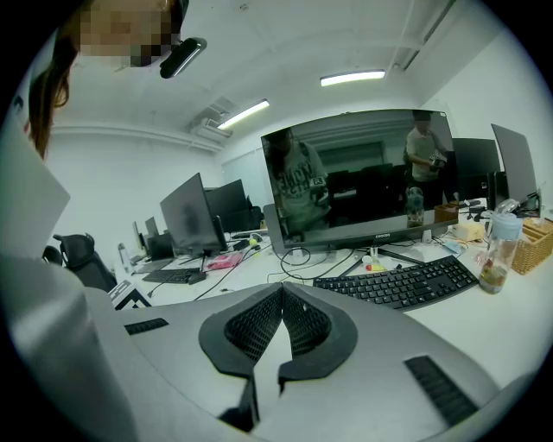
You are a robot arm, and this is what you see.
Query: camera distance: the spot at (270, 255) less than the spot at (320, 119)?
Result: Nope.
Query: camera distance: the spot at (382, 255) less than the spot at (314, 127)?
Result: Nope.
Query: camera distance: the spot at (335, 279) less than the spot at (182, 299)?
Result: Yep.
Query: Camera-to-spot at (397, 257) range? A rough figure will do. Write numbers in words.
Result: Three hundred twenty-six millimetres.
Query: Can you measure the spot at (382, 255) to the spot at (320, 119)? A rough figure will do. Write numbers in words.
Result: Four hundred sixty-three millimetres.
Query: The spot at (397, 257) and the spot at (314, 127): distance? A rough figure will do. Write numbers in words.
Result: Four hundred sixty-nine millimetres.
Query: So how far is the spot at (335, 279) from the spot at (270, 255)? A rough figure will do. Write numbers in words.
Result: Three hundred eighty-two millimetres.
